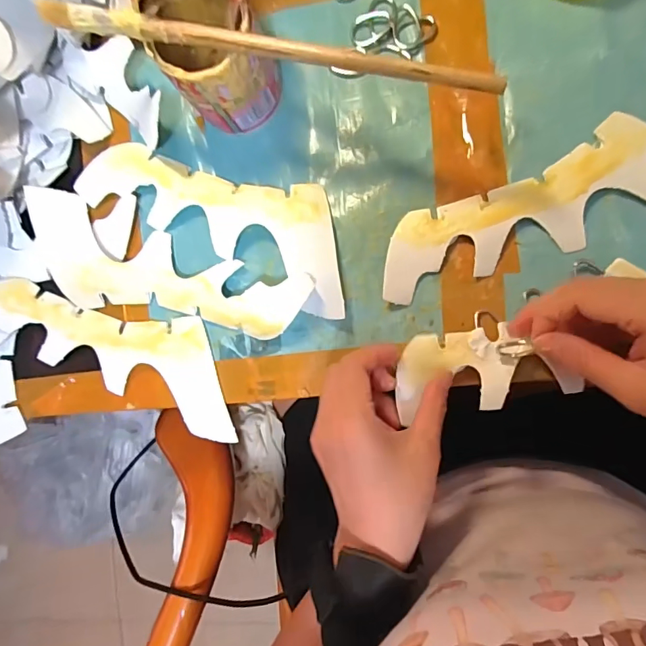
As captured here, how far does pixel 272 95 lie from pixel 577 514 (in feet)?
1.177

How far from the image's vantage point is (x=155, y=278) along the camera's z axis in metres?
0.347

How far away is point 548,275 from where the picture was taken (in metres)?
0.296

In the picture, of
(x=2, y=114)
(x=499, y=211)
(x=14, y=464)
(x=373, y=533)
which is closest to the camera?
(x=373, y=533)

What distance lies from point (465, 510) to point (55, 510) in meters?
1.046

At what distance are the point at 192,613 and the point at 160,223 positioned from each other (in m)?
0.332

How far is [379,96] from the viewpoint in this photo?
324 millimetres

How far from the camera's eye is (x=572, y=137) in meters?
0.296

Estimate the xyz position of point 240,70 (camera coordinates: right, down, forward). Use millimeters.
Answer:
(-46, -146, 280)

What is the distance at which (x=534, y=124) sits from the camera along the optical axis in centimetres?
30.3

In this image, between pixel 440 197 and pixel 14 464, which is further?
pixel 14 464

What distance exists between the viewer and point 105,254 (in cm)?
35.1

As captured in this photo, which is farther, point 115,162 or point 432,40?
point 115,162

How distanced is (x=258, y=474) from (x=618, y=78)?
495mm

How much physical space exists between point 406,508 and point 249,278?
195 millimetres

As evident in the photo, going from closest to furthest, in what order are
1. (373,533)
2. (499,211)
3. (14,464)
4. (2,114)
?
(373,533) → (499,211) → (2,114) → (14,464)

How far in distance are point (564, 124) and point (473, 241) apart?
96 millimetres

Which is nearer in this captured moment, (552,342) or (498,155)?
(552,342)

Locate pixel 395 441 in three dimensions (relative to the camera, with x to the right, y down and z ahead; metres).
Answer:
(0.044, 0.071, 0.258)

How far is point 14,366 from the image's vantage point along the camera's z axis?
0.377 meters

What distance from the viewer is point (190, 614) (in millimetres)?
385

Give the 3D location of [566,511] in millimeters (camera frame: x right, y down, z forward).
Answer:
(174, 135, 298)

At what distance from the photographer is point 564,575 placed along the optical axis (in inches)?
8.77
